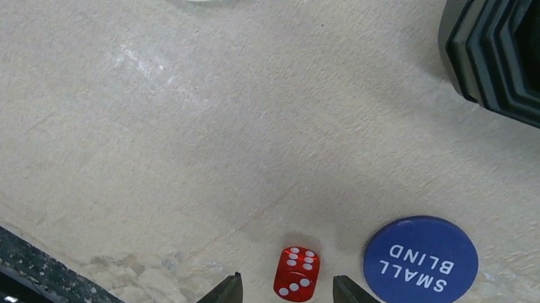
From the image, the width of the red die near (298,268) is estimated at 0.017 meters.
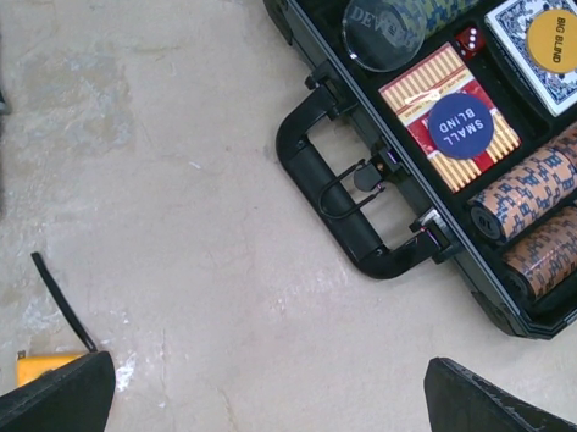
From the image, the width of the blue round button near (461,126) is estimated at 0.048 meters.
